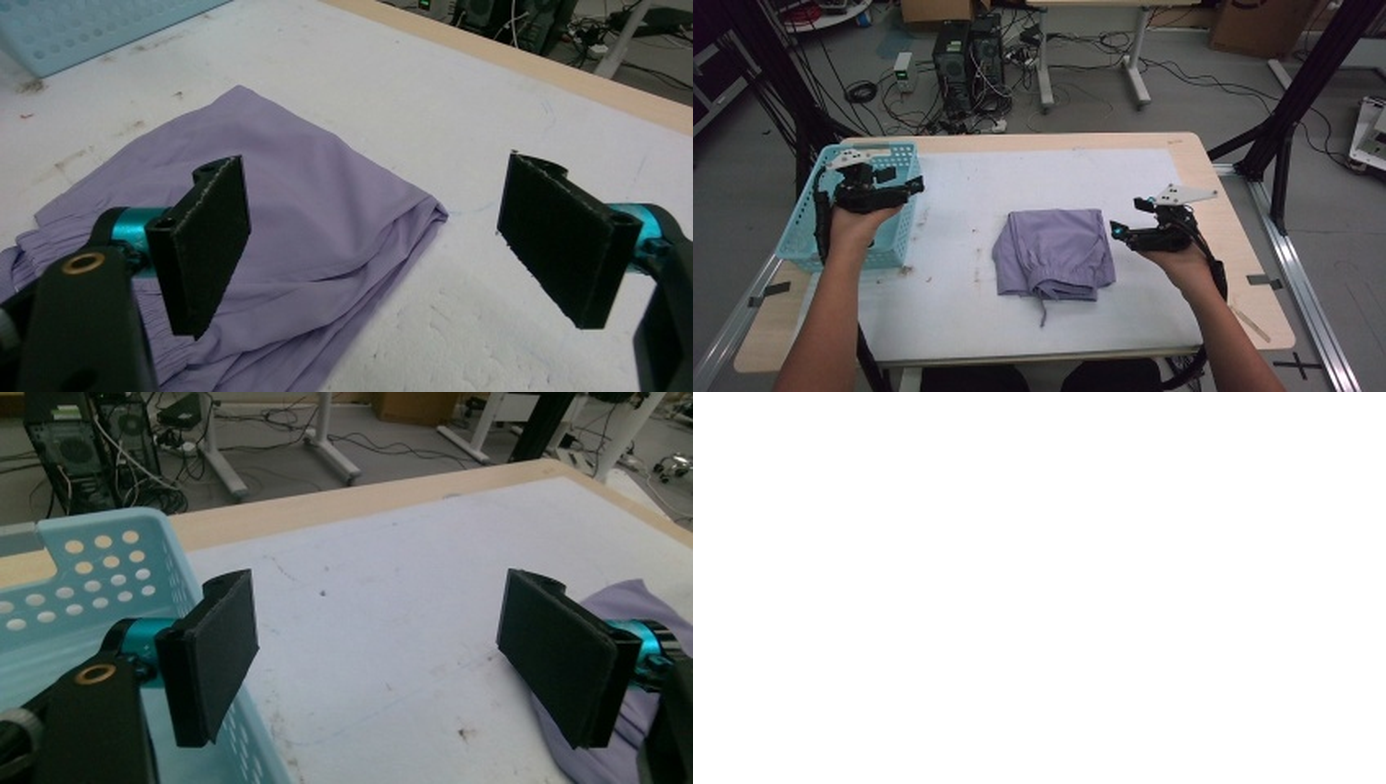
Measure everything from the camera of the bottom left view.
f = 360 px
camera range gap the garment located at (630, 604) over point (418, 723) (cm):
10.0
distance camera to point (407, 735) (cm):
23.4
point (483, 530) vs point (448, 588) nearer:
point (448, 588)
